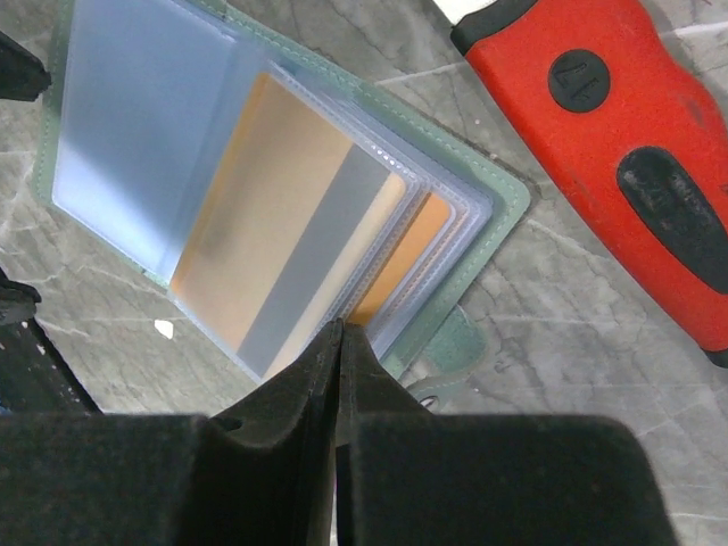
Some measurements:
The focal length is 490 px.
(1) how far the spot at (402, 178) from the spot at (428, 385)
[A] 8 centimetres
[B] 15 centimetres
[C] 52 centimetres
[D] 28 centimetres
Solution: [A]
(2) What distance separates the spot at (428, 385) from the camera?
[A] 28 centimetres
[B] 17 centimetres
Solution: [B]
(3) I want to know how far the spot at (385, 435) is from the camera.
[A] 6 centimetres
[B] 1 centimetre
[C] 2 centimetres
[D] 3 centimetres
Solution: [D]
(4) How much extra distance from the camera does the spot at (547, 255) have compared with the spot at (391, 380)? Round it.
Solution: 5 centimetres
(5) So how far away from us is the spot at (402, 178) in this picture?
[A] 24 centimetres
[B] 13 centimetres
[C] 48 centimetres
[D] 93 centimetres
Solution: [B]
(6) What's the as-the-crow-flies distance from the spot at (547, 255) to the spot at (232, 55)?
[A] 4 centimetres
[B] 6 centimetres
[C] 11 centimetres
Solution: [C]
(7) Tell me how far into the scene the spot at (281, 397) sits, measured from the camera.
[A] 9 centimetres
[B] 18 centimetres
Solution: [A]
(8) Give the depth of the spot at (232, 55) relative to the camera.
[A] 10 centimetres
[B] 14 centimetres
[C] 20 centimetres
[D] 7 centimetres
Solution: [B]
